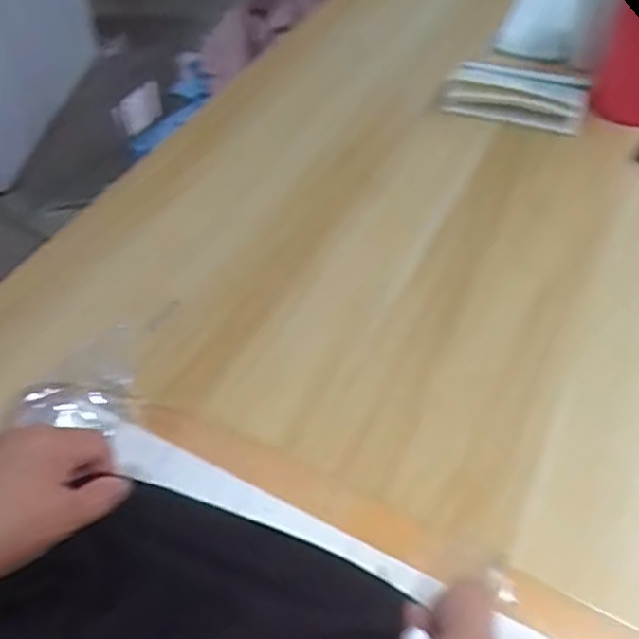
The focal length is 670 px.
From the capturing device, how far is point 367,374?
18.79 inches

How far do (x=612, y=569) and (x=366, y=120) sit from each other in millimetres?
485

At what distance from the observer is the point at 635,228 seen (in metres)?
0.576

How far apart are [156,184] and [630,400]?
0.439 meters

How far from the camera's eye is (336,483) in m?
0.425

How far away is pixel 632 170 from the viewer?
62.6 cm

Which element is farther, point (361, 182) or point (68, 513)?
point (361, 182)

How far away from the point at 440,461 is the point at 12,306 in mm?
354

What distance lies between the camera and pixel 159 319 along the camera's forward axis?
1.699 feet

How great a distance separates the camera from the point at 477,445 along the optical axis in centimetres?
43.9

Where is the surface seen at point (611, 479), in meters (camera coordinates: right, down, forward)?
(0.182, 0.099, 0.414)

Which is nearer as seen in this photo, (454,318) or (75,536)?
(75,536)

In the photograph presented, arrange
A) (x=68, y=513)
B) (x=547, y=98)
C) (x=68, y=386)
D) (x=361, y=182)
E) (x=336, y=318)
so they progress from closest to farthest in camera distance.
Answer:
(x=68, y=513), (x=68, y=386), (x=336, y=318), (x=361, y=182), (x=547, y=98)

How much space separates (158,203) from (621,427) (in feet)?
1.429

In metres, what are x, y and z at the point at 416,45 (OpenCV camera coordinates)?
(0.117, -0.330, 0.806)

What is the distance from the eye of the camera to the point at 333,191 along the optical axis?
615 mm

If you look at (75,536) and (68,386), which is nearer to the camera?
(75,536)

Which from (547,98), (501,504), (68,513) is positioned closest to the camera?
(68,513)

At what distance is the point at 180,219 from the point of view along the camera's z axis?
23.04 inches

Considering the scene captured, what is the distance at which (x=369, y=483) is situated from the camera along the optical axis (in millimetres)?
426

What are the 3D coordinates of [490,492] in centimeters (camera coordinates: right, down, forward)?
(10.7, 10.8, 41.7)

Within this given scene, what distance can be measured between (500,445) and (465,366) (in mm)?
68

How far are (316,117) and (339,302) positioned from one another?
26.6 cm
